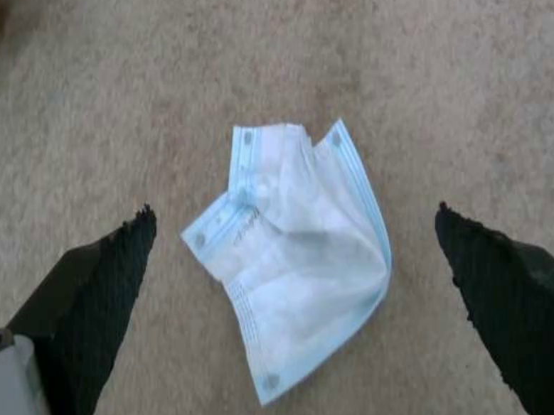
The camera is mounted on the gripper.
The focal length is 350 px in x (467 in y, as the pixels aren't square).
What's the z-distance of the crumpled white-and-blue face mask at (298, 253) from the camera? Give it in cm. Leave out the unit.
18

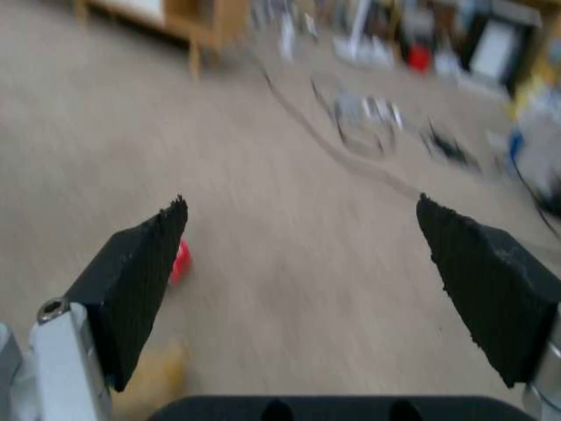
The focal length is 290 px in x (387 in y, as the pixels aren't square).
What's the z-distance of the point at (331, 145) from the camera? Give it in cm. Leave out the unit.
121

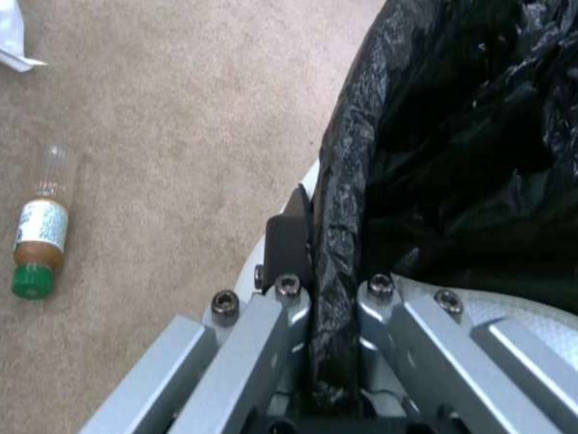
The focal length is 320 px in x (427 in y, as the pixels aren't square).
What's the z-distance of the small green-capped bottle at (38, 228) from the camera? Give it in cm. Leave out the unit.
39

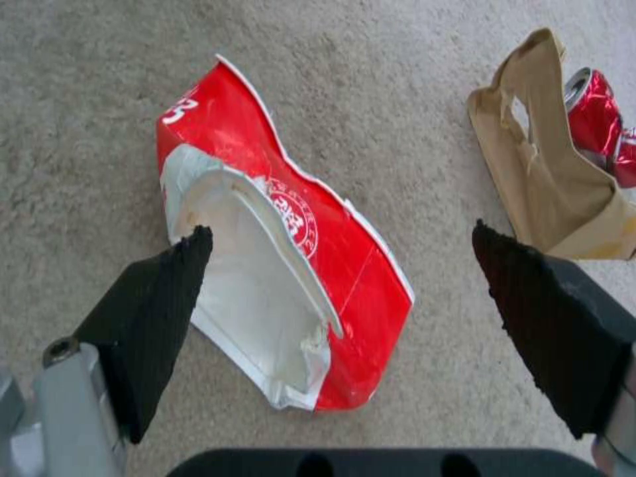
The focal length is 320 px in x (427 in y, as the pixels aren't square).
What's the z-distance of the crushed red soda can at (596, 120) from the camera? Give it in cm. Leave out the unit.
36

